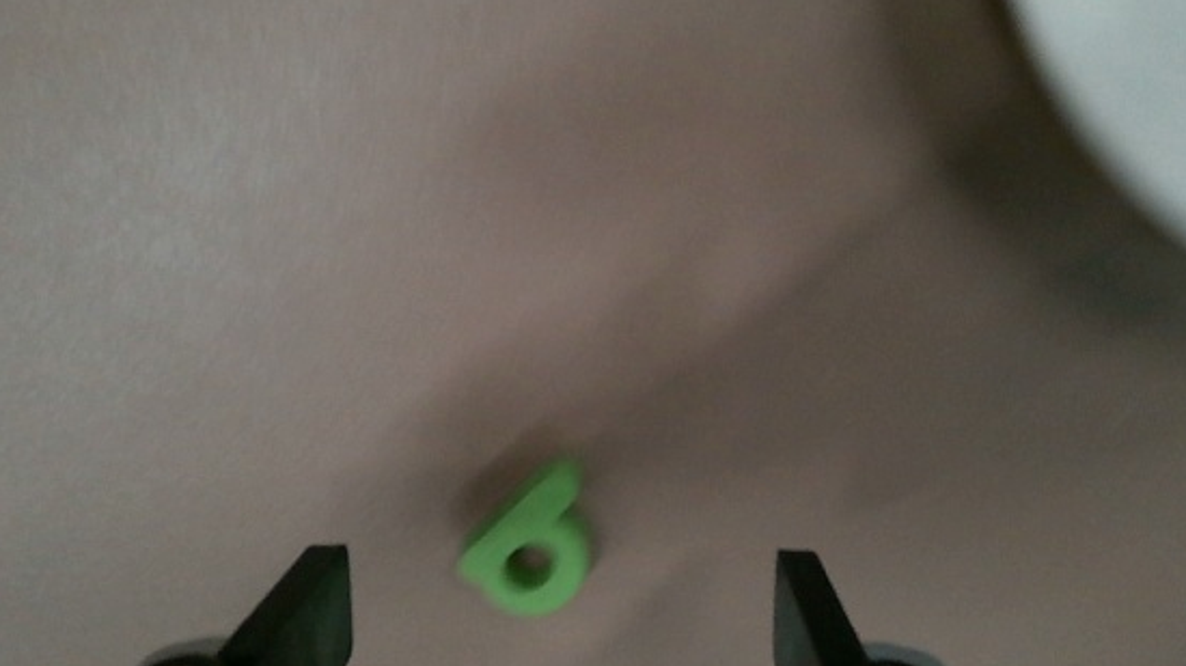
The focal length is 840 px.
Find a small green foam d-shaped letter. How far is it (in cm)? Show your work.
Pixel: (525, 557)
Opposite edges: (505, 505), (578, 584)
Size in the image = √((578 − 505)² + (584 − 505)²) = 108 px
Physical size ≈ 2.5 cm
Distance from the camera = focal length × physical size / size in the image = 840 × 2.5 / 108 = 19.4 cm
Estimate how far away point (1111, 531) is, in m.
0.19
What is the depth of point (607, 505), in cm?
18.7
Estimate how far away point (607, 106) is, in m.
0.17
